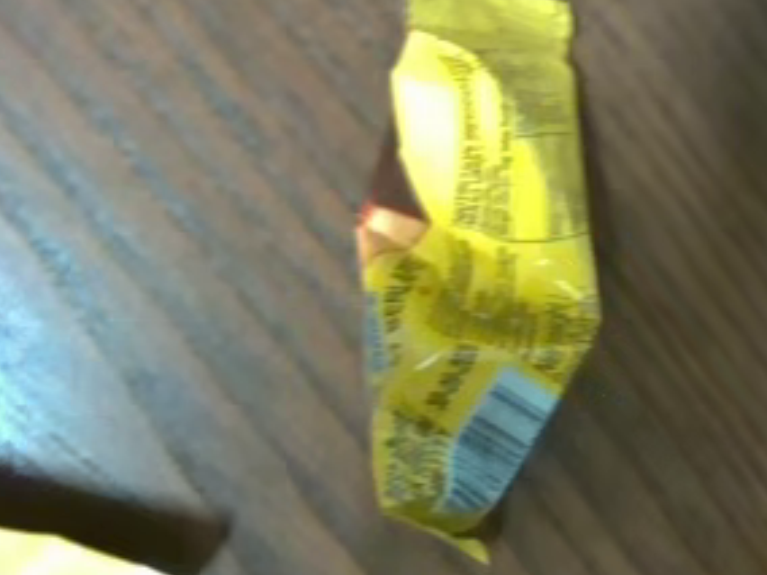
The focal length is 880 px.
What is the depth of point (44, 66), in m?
0.163
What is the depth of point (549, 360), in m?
0.161
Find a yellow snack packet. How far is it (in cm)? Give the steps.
Location: (473, 228)
Endpoints: (362, 262), (591, 247)
Apparent size = √((591 - 362)² + (262 - 247)²) = 229 px
True size ≈ 4.3 cm
Distance = focal length · true size / apparent size = 880 · 4.3 / 229 = 16.5 cm
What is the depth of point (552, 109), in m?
0.162
